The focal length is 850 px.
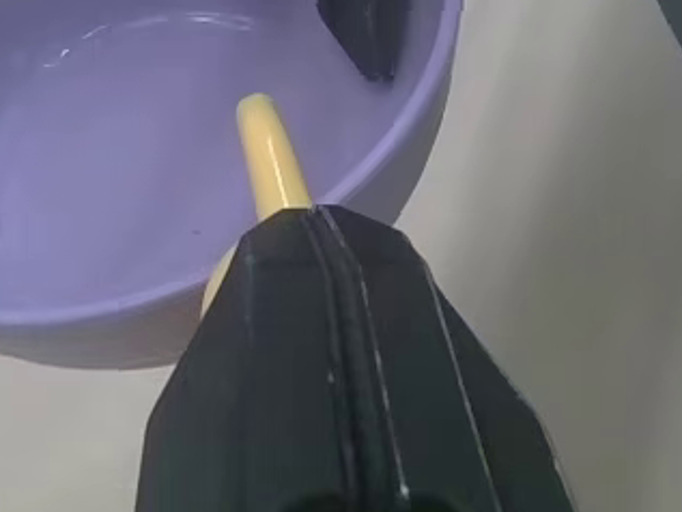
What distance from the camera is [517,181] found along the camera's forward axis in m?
0.34

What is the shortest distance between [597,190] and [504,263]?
0.05 m

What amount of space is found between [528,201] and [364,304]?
0.27 meters

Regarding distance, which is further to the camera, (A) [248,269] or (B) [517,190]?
(B) [517,190]

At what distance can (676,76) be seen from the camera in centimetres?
35.3

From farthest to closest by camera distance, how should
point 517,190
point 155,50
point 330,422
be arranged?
point 517,190 > point 155,50 > point 330,422

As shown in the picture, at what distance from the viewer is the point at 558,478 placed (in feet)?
0.21

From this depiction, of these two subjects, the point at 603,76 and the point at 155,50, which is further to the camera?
the point at 603,76

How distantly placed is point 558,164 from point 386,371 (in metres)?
0.29

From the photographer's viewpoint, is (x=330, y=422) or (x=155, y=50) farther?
(x=155, y=50)

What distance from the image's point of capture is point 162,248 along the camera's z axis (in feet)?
0.59

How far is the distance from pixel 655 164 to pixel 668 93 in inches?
1.43

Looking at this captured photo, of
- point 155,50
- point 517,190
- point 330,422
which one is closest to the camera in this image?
point 330,422

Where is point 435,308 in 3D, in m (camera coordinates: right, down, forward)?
(0.008, 0.004, 0.073)

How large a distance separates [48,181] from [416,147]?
9.8 centimetres

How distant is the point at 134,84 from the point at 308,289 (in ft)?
0.48

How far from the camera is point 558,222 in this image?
0.33 m

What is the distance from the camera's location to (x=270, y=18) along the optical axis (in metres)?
0.20

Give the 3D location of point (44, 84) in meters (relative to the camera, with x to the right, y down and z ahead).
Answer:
(-0.075, -0.043, 0.205)

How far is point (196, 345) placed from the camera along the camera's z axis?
0.07 metres

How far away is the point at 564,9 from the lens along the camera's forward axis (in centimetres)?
38.2

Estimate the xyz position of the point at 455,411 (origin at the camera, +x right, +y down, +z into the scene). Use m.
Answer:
(0.008, 0.011, 0.064)

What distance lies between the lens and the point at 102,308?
0.383 ft
